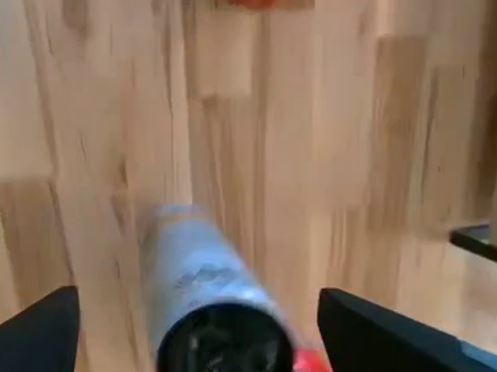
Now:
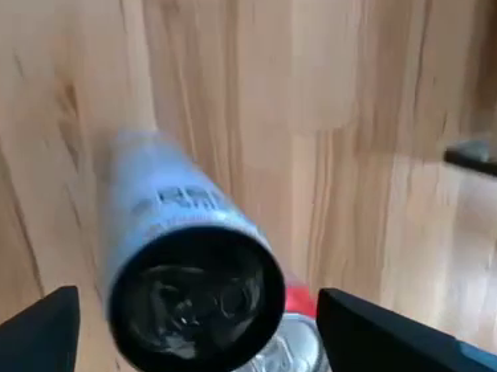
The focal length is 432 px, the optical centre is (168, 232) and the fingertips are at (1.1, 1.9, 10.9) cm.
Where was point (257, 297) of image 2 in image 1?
[272, 358]
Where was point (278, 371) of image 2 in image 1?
out of view
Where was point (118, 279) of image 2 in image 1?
[164, 339]
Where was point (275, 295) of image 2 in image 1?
[285, 357]
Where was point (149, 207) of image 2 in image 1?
[190, 282]
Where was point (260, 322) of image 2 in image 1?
out of view
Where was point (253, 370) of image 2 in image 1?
out of view
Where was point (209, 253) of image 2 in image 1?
[236, 323]
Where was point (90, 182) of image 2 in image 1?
[131, 245]
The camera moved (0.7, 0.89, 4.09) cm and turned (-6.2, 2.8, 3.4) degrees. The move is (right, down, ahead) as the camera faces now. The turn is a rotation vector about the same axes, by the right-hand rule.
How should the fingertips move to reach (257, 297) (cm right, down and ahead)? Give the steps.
In image 1: (272, 358)
Lens distortion: small
With the camera's turn undone = (272, 358) rotated by (6.2, -2.8, -3.4) degrees = (253, 302)
Disparity in y = 302 - 297 = 5 px, too small to triangulate
Estimated depth: about 13.2 cm
Right of the camera = (x - centre x) * depth / focal length = (257 - 168) * 13.2 / 432 = 2.7 cm
Down from the camera = (y - centre y) * depth / focal length = (297 - 232) * 13.2 / 432 = 2.0 cm
From the fingertips = (right, down, depth) - fingertips = (2.7, 2.0, 13.2) - (1.1, 1.9, 10.9) = (1.6, 0.1, 2.3) cm
Would closing now pinch that exact spot? no
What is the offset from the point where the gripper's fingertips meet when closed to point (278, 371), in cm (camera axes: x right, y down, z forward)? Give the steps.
In image 1: out of view, so can't triangulate
Estimated depth: about 19.1 cm
Right of the camera = (x - centre x) * depth / focal length = (278 - 168) * 19.1 / 432 = 4.9 cm
Down from the camera = (y - centre y) * depth / focal length = (371 - 232) * 19.1 / 432 = 6.1 cm
From the fingertips = (right, down, depth) - fingertips = (4.9, 6.1, 19.1) - (1.1, 1.9, 10.9) = (3.8, 4.2, 8.2) cm
Would closing now pinch that exact spot? no
